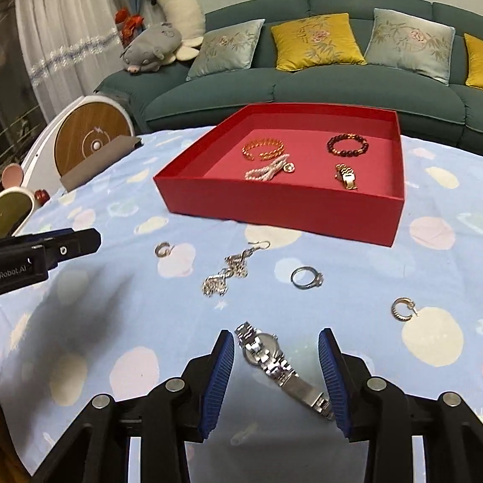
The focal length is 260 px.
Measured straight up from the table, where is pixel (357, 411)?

Roughly 7.5 cm.

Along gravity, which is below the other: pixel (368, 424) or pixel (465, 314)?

Pixel (465, 314).

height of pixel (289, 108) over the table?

Roughly 4.0 cm.

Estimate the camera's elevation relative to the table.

Roughly 15.9 cm.

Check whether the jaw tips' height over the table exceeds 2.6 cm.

Yes.

